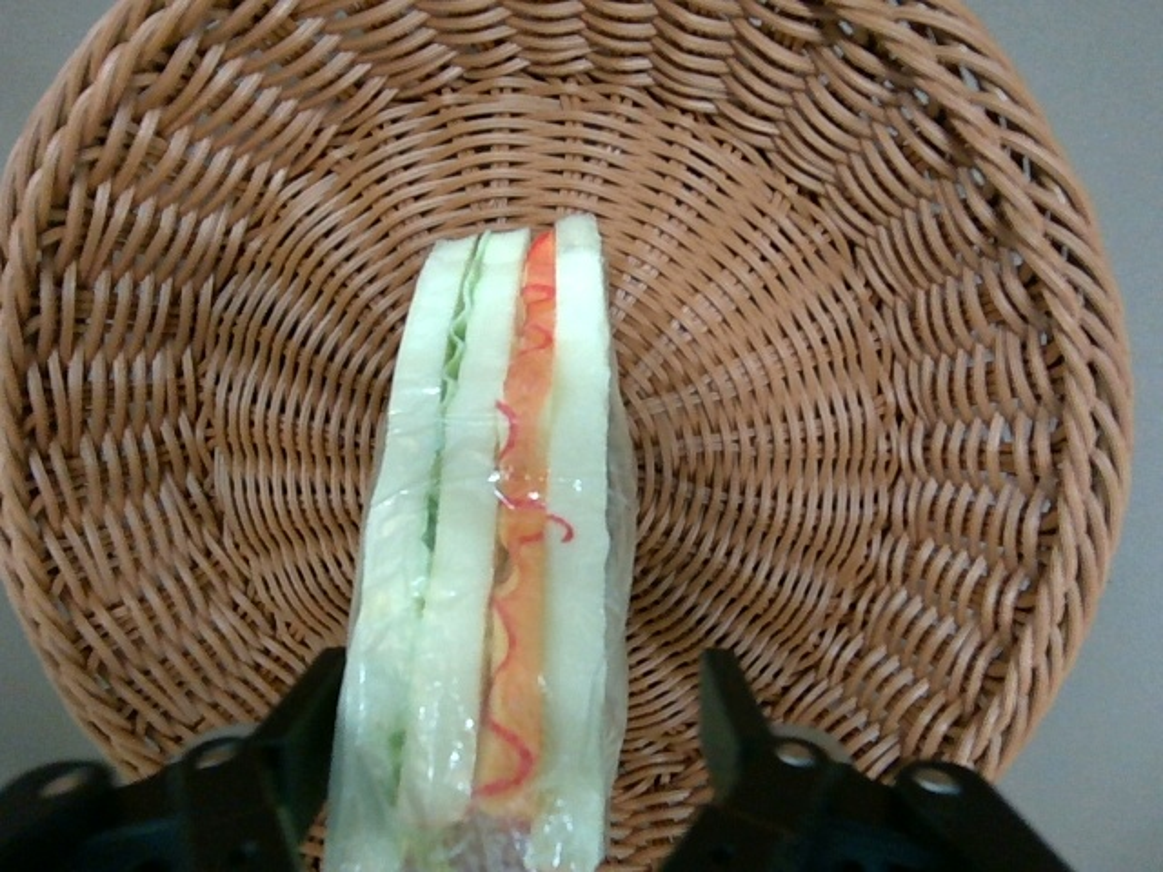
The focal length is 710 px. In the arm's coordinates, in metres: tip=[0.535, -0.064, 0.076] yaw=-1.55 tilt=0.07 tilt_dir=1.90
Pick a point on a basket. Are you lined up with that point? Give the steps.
Basket: at (873, 364)
Going straight down, the gripper lands at: (534, 671)
Offset right in the image ≈ 0.094 m
Offset up in the image ≈ 0.066 m
Image right, in the arm's axes = (cos(yaw), sin(yaw)) = (cos(-1.55), sin(-1.55)) = (0.021, -1.000)
Image up, in the arm's axes = (-sin(yaw), cos(yaw)) = (1.000, 0.021)
Move = offset right × image right + offset up × image up = 0.094 × (0.021, -1.000) + 0.066 × (1.000, 0.021) = (0.068, -0.093) m
Goal = tip + move = (0.535, -0.064) + (0.068, -0.093) = (0.603, -0.157) m
Distance to move = √(0.068² + (-0.093)²) = 0.115 m
Lined up (within 0.02 m)? 0.115 ≥ 0.02, so no
